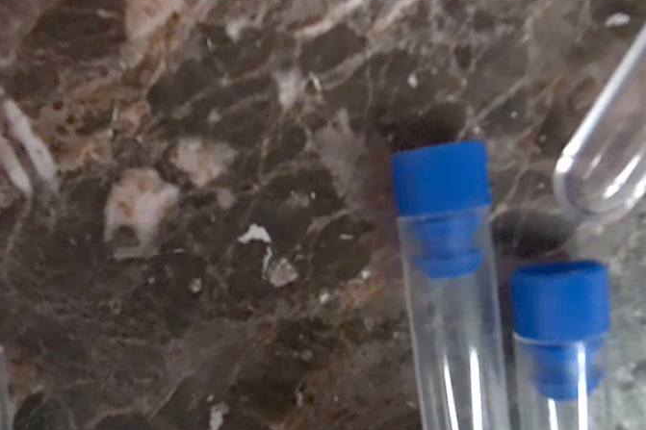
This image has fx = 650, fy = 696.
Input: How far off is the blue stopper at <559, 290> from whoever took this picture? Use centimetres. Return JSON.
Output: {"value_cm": 10.3}
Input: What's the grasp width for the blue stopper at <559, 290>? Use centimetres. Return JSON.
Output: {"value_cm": 1.5}
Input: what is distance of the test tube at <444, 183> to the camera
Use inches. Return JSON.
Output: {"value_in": 4.0}
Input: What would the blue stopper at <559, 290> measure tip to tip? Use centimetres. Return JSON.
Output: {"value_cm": 2.1}
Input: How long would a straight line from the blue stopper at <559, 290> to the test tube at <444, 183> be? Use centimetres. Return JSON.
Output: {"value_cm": 2.4}
